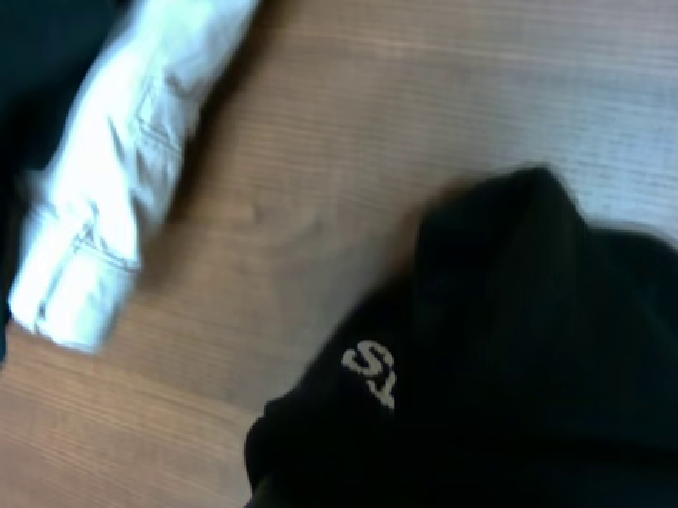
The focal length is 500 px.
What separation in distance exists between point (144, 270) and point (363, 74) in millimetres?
173

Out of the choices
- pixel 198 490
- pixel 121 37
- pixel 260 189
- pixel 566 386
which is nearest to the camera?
pixel 121 37

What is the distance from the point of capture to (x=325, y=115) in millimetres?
265

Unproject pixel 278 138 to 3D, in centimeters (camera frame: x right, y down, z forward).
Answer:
(-3.3, -6.3, 27.3)

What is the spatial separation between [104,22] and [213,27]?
0.132ft

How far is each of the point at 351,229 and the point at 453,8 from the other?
11.9 centimetres

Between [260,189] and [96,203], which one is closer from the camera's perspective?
[96,203]

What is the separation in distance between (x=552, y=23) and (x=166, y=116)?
0.178 m

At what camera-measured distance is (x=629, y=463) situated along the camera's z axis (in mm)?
205

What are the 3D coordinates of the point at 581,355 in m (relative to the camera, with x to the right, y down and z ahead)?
(0.106, 0.044, 0.217)

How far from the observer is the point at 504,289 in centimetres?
22.5

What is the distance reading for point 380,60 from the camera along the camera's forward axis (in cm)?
25.4

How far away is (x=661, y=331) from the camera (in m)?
0.219

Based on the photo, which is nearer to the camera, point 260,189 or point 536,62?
point 536,62

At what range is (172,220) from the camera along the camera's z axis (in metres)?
0.296

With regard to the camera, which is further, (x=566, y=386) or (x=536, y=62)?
(x=536, y=62)

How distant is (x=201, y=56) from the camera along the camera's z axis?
19.4 centimetres

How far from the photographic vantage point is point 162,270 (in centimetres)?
30.2

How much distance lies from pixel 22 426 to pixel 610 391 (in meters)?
0.368

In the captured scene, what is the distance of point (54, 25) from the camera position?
15.5 cm

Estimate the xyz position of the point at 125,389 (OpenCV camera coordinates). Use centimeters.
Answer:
(-13.6, 8.7, 31.9)

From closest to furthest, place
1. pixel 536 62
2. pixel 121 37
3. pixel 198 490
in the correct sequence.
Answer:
1. pixel 121 37
2. pixel 536 62
3. pixel 198 490

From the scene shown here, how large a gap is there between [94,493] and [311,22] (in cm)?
32.9
